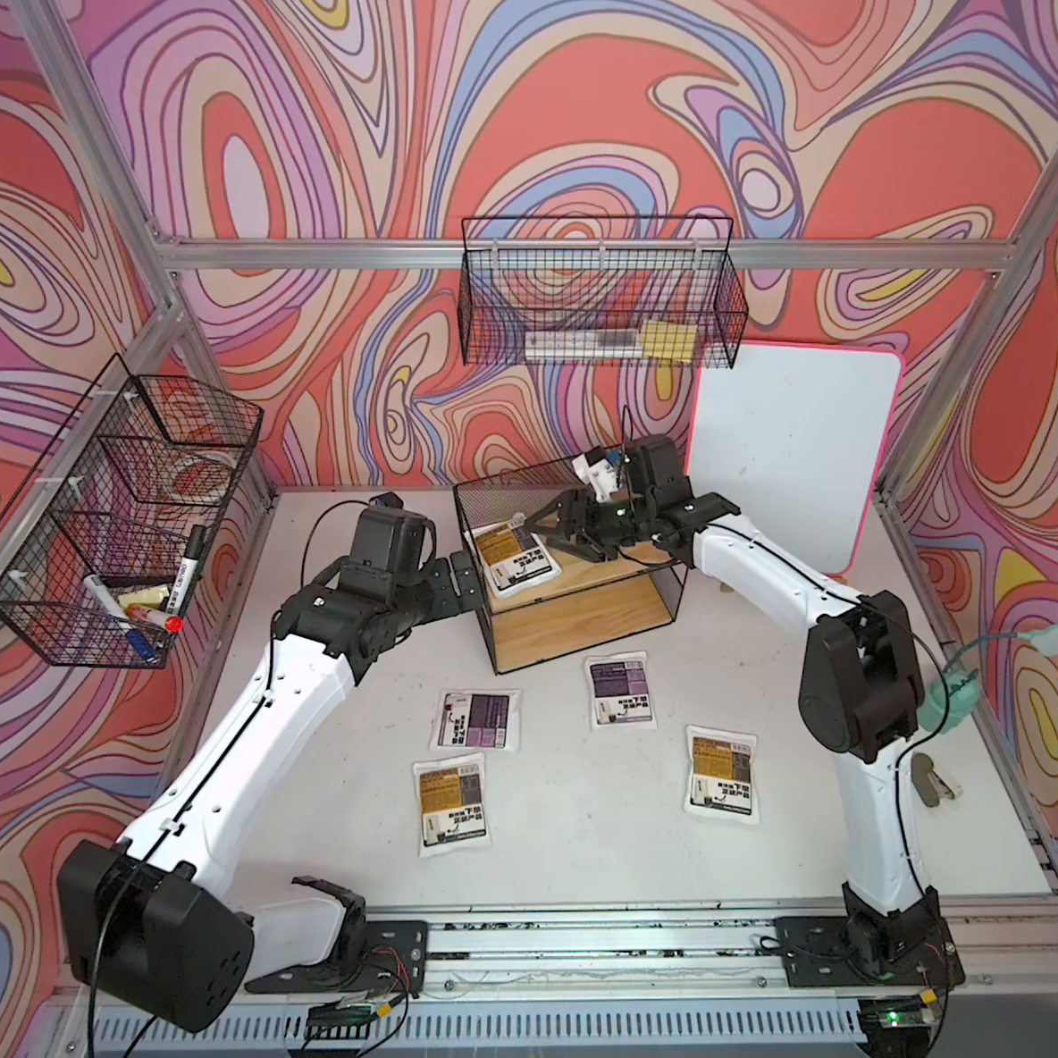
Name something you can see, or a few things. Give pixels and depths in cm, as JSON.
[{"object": "white eraser in basket", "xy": [599, 342], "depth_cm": 84.4}, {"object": "metal base rail", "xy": [504, 979], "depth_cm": 74.0}, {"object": "yellow sponge in basket", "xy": [683, 340], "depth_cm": 92.6}]
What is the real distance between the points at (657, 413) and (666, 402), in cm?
2.7
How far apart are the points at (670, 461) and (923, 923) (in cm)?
54.1
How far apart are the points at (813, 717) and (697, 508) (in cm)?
25.1
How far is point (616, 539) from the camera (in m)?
0.826
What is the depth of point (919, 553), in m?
1.187
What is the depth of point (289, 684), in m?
0.487
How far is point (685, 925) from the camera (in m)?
0.779
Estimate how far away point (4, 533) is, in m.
0.666
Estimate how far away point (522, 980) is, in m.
0.738
